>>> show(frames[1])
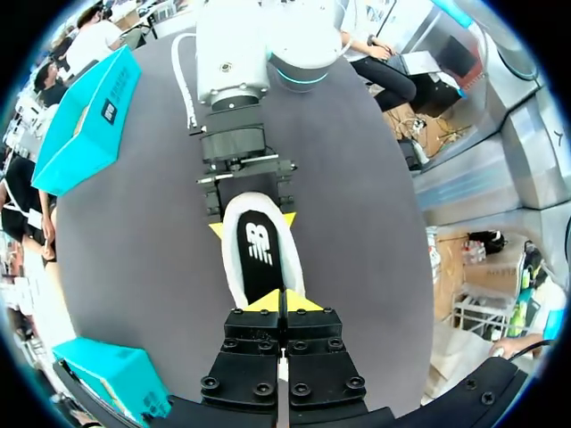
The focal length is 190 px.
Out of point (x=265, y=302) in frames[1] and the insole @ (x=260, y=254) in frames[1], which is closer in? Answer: Point (x=265, y=302) in frames[1]
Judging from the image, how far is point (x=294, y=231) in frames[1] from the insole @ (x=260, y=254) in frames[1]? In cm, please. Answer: Approx. 7.6 centimetres
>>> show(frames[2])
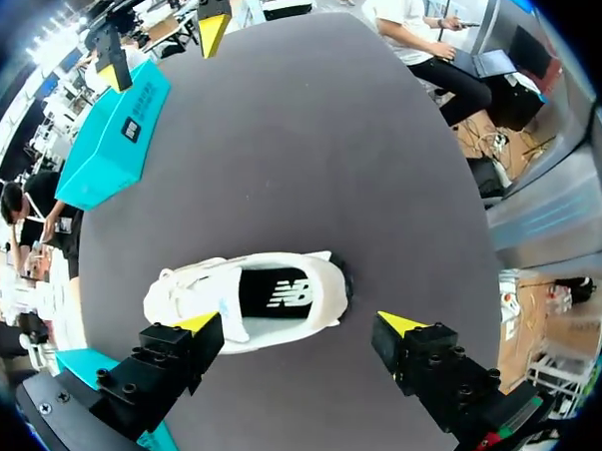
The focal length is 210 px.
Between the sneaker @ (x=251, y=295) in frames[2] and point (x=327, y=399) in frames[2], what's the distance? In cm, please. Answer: Approx. 18.4 centimetres
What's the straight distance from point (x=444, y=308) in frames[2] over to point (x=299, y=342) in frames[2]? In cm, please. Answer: Approx. 20.4 centimetres
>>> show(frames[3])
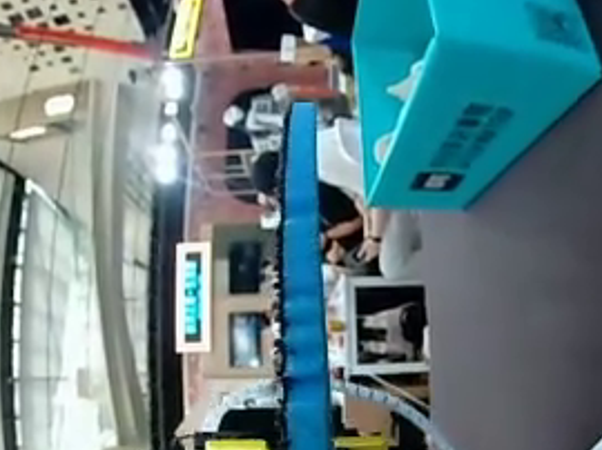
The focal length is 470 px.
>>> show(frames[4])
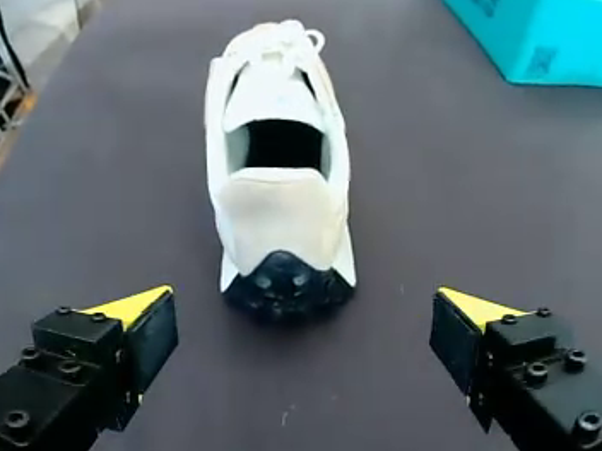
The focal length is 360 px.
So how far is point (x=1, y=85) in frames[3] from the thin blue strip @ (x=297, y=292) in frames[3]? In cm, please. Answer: Approx. 740.7 centimetres
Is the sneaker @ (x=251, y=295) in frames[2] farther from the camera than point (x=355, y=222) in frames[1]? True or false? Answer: False
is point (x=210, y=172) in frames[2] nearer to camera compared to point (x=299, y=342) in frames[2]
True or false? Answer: False
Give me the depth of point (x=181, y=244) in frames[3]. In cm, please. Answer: Approx. 731.6 centimetres
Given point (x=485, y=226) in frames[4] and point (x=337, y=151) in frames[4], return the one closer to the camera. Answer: Point (x=337, y=151) in frames[4]
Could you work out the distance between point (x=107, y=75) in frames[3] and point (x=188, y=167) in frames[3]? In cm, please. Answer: Approx. 195.6 centimetres
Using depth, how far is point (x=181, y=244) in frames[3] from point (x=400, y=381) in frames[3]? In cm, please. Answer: Approx. 532.3 centimetres
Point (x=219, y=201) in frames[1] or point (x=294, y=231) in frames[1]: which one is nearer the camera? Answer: Point (x=219, y=201) in frames[1]
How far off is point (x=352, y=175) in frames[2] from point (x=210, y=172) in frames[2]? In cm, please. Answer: Approx. 23.4 centimetres
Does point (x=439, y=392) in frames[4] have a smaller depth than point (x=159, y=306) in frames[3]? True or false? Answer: True
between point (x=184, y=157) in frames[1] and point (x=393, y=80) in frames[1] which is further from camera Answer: Point (x=393, y=80) in frames[1]
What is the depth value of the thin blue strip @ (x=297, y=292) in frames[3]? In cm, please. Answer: Approx. 8.0 centimetres
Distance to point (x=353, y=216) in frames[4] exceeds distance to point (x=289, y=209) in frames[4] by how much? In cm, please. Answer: Approx. 11.8 centimetres
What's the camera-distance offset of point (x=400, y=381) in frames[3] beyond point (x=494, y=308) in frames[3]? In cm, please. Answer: Approx. 212.3 centimetres
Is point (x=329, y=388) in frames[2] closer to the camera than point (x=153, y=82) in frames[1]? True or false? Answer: True
